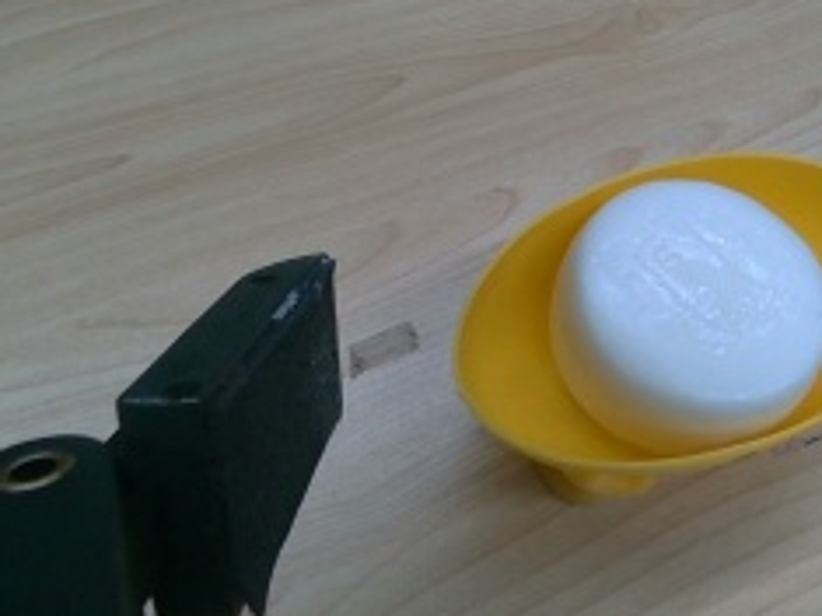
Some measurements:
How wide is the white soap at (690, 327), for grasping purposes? I'd put it at 2.4 in.
